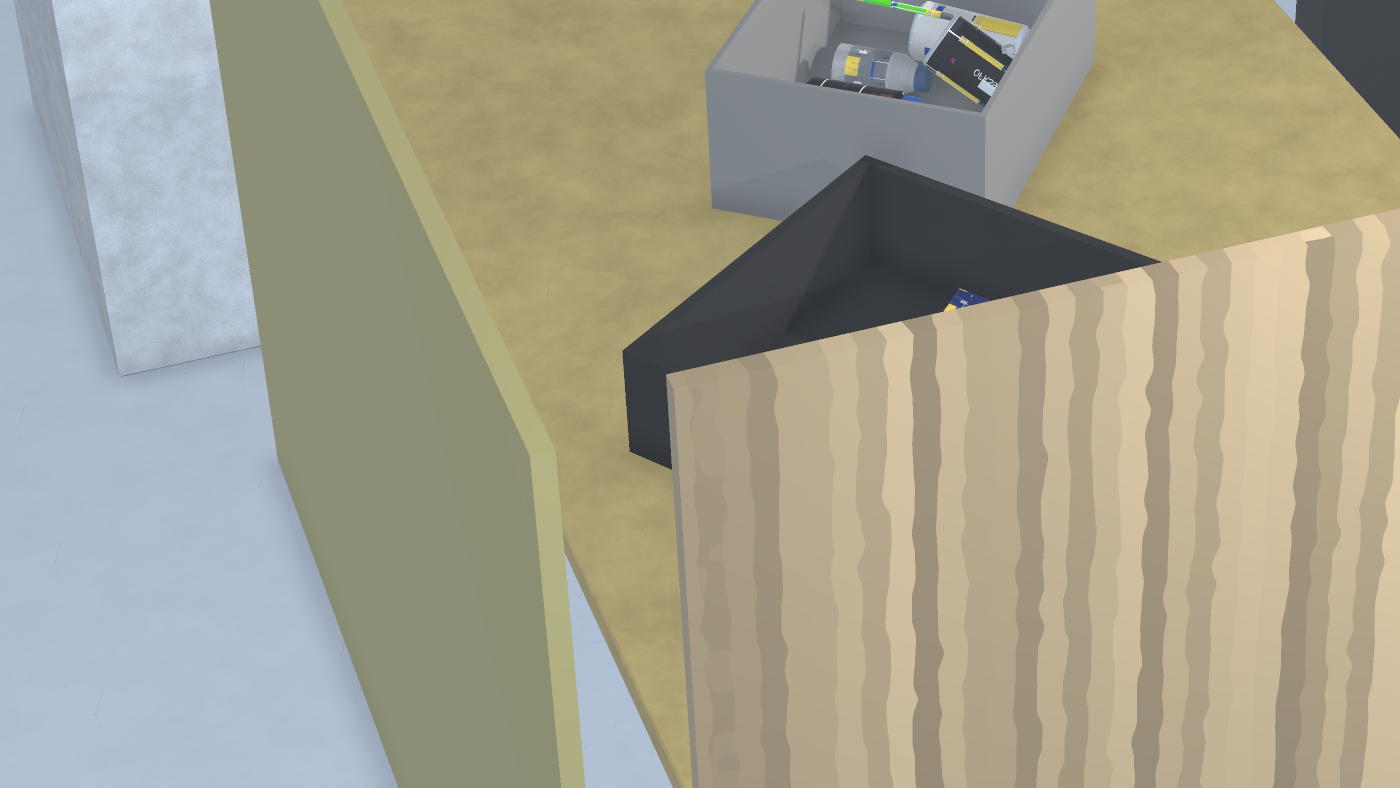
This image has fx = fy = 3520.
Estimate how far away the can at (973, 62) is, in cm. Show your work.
Actual span ~ 8.0 cm
Opposite edges: (938, 37), (999, 81)
Span in pixels = sqrt((999 - 938)**2 + (81 - 37)**2) = 75 px
Distance from the camera = focal length * actual span / span in pixels = 3520 * 8.0 / 75 = 375.5 cm
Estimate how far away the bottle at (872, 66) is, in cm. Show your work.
Actual span ~ 11.1 cm
Opposite edges: (833, 59), (932, 78)
Span in pixels = sqrt((932 - 833)**2 + (78 - 59)**2) = 101 px
Distance from the camera = focal length * actual span / span in pixels = 3520 * 11.1 / 101 = 386.9 cm
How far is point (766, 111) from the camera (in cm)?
360.6
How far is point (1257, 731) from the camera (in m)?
3.047
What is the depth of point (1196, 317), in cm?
275.5
